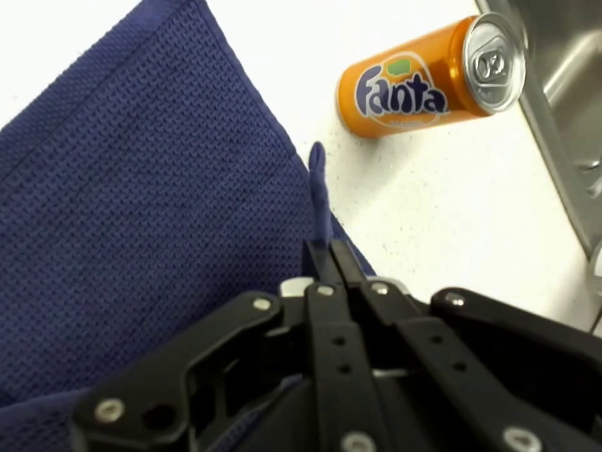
(1) If I'm looking through this camera, how far away is the orange Fanta can? Tell me briefly.
Solution: Around 27.9 cm.
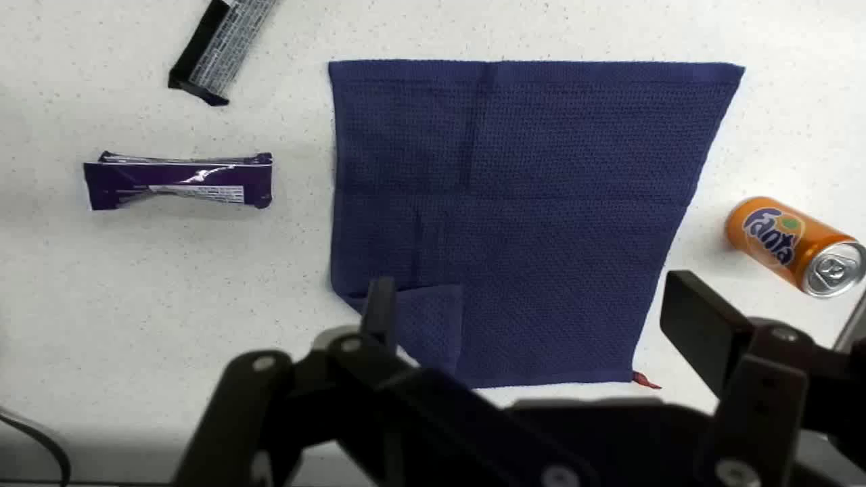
(2) If I'm looking through this camera, how far away is the purple wrapped bar? Tell me briefly.
Solution: Around 39.8 cm.
